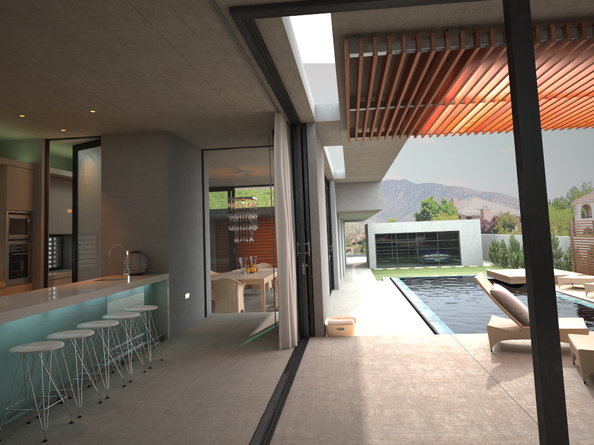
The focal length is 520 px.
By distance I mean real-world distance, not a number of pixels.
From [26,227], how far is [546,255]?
274 inches

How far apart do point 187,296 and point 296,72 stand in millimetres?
4480

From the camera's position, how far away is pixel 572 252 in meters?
17.9

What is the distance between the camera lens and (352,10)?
3.45 meters

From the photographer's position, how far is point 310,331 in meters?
7.36

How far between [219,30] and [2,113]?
12.2 feet

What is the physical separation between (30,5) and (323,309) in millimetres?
5136

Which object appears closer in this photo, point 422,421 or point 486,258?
point 422,421

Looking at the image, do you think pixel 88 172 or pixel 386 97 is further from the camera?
pixel 88 172

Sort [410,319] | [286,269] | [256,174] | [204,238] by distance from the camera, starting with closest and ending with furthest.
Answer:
1. [286,269]
2. [204,238]
3. [410,319]
4. [256,174]

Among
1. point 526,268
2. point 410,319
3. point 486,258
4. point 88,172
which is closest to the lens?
point 526,268

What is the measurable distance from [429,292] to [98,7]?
12.2 meters

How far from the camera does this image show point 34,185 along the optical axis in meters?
7.64

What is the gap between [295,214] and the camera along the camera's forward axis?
745 centimetres

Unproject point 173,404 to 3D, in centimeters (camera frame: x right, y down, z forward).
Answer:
(-104, 153, 450)

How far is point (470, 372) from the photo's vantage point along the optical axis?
5.17 m

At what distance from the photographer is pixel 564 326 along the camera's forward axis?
5.82m

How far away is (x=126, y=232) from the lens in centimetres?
748

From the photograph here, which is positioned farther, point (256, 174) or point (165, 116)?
point (256, 174)

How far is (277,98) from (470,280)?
1266 centimetres

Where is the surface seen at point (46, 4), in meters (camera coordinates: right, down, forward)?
(-1.64, -1.42, 3.28)

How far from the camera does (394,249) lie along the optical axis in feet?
106

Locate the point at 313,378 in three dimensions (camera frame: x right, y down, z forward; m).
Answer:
(0.16, 1.51, 5.20)
